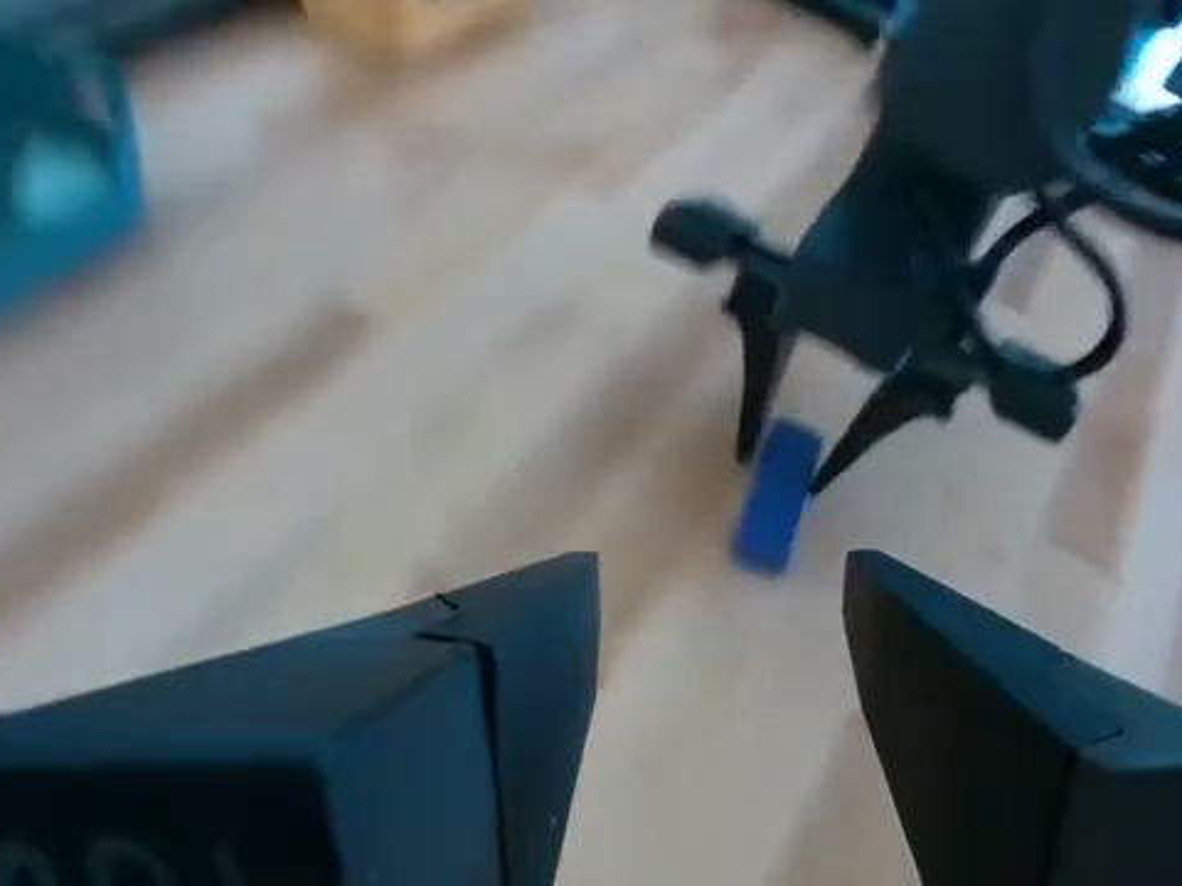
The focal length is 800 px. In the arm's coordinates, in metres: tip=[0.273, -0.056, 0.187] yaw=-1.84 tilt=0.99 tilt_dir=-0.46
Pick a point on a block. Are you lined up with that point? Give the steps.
Block: pixel (774, 500)
Spot straight below the gripper: (523, 838)
Offset right in the picture ~ 0.099 m
Offset up in the picture ~ 0.141 m
Picture right, in the arm's axes = (cos(yaw), sin(yaw)) = (cos(-1.84), sin(-1.84)) = (-0.266, -0.964)
Picture up, in the arm's axes = (-sin(yaw), cos(yaw)) = (0.964, -0.266)
Move = offset right * picture right + offset up * picture up = 0.099 * (-0.266, -0.964) + 0.141 * (0.964, -0.266) = (0.110, -0.133) m
Goal = tip + move = (0.273, -0.056) + (0.110, -0.133) = (0.383, -0.189) m
Length of the move = sqrt(0.110**2 + (-0.133)**2) = 0.173 m
Lined up (within 0.02 m)? 0.173 >= 0.02, so no
